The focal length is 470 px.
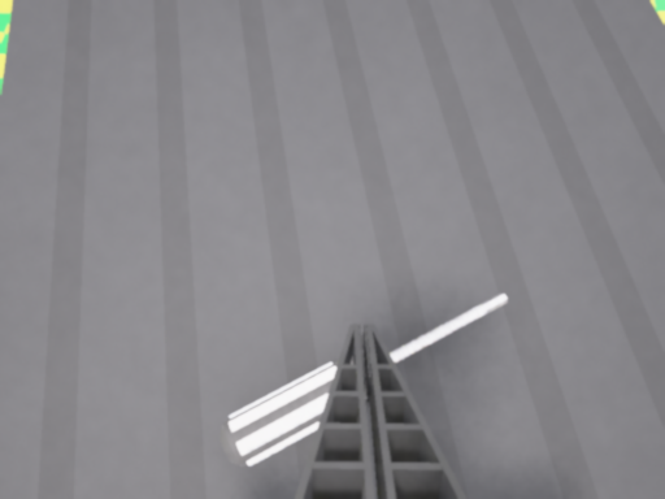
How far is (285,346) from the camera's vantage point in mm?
182

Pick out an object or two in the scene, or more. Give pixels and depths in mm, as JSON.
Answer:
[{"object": "screwdriver", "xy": [308, 399], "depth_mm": 159}]

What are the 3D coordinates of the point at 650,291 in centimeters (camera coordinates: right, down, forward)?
(13.0, 1.7, 19.3)

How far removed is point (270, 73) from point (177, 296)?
0.12 metres

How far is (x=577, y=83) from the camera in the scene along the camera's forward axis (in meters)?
0.23

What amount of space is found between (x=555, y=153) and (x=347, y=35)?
119 mm

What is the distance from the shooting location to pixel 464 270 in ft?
0.64

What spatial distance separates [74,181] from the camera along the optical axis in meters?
0.21

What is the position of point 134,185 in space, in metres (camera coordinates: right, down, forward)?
(-0.088, -0.028, 0.208)

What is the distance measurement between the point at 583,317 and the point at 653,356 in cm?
2.9

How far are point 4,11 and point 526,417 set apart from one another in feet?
1.04

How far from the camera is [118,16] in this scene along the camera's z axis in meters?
0.25

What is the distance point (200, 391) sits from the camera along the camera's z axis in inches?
6.89

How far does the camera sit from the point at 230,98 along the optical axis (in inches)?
8.95

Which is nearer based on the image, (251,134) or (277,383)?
(277,383)

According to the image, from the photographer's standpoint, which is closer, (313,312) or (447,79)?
(313,312)

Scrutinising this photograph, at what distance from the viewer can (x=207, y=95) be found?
228 millimetres

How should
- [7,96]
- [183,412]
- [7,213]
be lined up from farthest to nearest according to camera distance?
1. [7,96]
2. [7,213]
3. [183,412]
